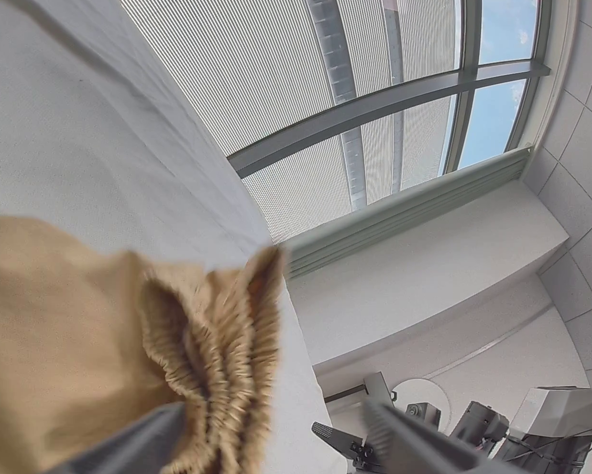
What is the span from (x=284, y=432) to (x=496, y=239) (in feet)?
7.82

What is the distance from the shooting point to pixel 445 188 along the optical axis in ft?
6.20

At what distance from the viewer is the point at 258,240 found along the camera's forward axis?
3.286 feet

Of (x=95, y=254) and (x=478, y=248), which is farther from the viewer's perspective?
(x=478, y=248)

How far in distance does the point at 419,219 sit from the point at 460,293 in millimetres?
700

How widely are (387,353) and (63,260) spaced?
2.56 metres

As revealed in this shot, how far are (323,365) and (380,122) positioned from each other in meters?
1.80

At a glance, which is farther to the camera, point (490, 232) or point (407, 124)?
point (490, 232)

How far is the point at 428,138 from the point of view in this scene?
1661 mm

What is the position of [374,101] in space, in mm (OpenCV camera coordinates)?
(452, -781, 1337)

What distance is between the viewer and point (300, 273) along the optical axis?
2097 mm

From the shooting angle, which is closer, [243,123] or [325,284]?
[243,123]

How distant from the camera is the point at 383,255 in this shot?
2069 millimetres

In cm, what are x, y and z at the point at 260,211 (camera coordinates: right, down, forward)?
(-21.6, -15.9, 151.8)

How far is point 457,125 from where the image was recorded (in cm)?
167.0

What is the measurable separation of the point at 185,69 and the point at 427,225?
6.913 ft

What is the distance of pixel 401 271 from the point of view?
1.97 m

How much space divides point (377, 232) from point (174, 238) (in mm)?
1870

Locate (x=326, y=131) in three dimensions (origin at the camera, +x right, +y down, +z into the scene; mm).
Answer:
(169, -575, 1322)

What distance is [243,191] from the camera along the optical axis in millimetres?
1211

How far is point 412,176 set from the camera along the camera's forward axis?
1880 mm

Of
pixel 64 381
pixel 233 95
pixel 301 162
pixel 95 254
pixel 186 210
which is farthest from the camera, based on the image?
pixel 301 162

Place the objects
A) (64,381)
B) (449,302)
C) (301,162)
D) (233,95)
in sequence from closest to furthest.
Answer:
(64,381) → (233,95) → (301,162) → (449,302)
